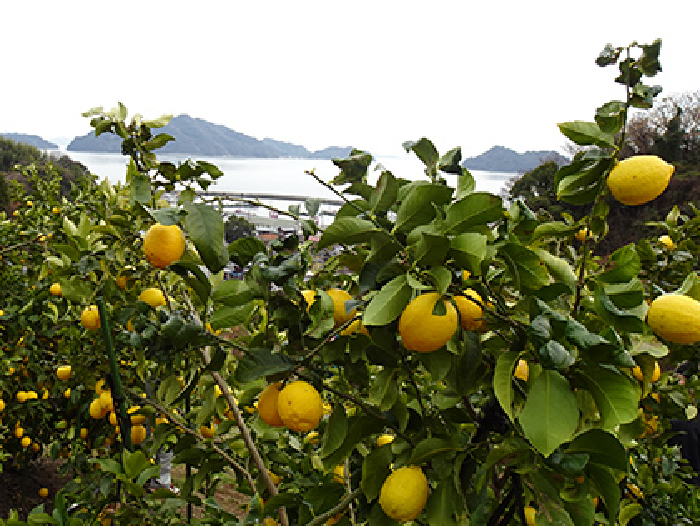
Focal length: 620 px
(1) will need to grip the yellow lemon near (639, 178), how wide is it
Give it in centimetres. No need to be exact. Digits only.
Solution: 6
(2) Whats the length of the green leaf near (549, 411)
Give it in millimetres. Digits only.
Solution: 92
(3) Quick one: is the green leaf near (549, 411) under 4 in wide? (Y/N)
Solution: Y
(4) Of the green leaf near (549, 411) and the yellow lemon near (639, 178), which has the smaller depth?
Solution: green leaf
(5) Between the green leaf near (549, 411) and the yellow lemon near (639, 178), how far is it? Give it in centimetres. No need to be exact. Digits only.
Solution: 34
